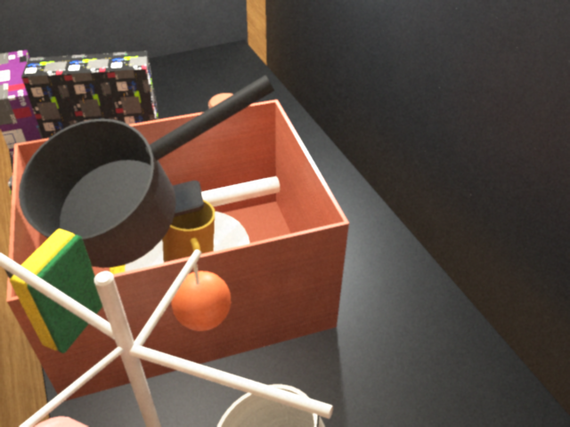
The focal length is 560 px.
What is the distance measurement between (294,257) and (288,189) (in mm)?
253

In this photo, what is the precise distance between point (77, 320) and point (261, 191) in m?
0.433

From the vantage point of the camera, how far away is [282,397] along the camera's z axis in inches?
14.58

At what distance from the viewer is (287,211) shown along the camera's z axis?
0.975 meters

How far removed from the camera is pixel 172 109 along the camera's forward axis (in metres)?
1.275

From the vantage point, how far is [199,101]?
1300 millimetres

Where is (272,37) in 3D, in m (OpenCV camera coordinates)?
(-0.033, -0.485, 1.533)

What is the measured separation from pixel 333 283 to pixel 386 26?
516mm

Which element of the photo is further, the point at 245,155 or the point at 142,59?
the point at 245,155

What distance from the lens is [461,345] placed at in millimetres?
820

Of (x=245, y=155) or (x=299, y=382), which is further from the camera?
(x=245, y=155)

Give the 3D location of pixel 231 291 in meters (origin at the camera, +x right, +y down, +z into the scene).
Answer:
(-0.069, 0.099, 0.708)

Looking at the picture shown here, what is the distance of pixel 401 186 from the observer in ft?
3.682

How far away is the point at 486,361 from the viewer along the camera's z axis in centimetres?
80.1

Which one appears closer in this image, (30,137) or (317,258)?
(317,258)

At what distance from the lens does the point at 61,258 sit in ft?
1.435

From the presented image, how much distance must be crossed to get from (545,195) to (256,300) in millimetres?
424
